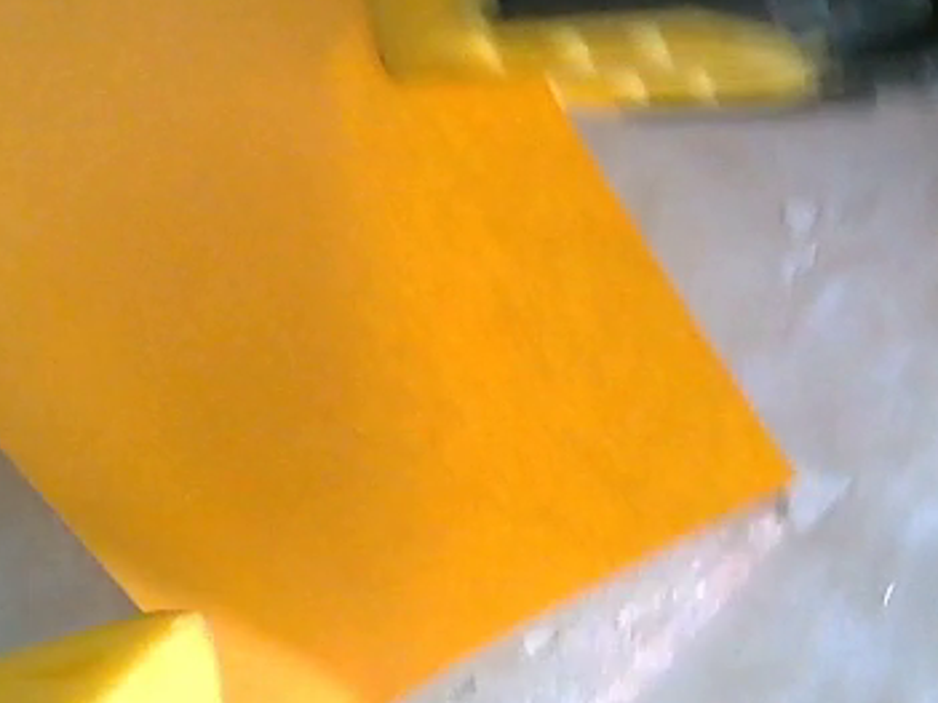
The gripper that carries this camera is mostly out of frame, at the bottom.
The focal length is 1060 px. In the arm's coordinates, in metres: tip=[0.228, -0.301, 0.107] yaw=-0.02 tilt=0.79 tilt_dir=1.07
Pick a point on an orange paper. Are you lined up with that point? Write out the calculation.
Orange paper: at (327, 338)
Spot straight below the gripper: (369, 608)
Error right in the image ≈ -0.011 m
Error up in the image ≈ 0.041 m
Image right, in the arm's axes = (cos(yaw), sin(yaw)) = (cos(-0.02), sin(-0.02)) = (1.000, -0.020)
Image up, in the arm's axes = (-sin(yaw), cos(yaw)) = (0.020, 1.000)
Move = error right * image right + error up * image up = -0.011 * (1.000, -0.020) + 0.041 * (0.020, 1.000) = (-0.010, 0.041) m
Target = tip + move = (0.228, -0.301) + (-0.010, 0.041) = (0.218, -0.260) m
Distance to move = sqrt((-0.010)^2 + 0.041^2) = 0.042 m
Lined up (within 0.02 m)? 0.042 >= 0.02, so no
